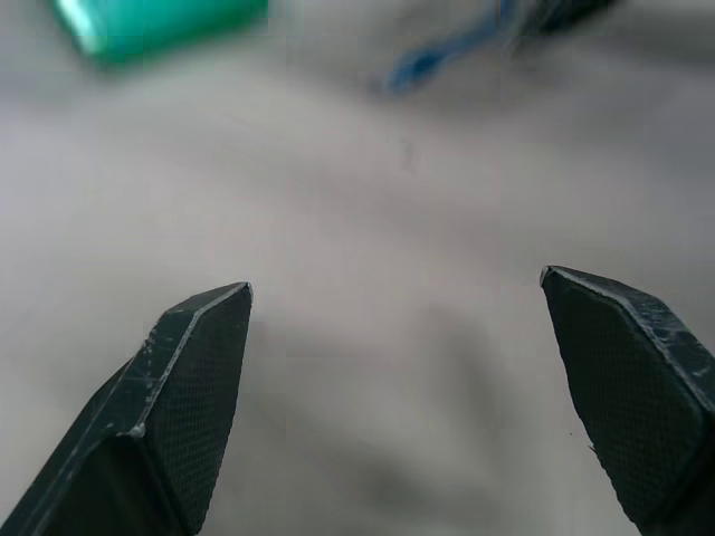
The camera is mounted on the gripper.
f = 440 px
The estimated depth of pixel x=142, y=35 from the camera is 223 millimetres.
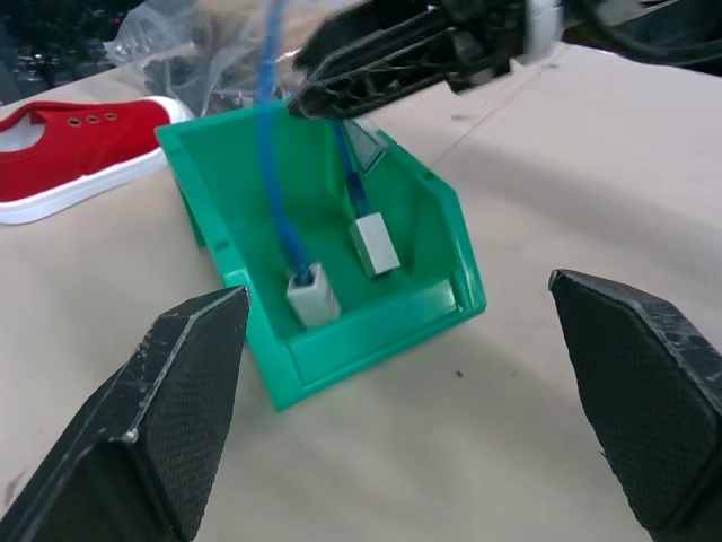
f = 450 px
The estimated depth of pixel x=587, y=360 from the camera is 85 millimetres.
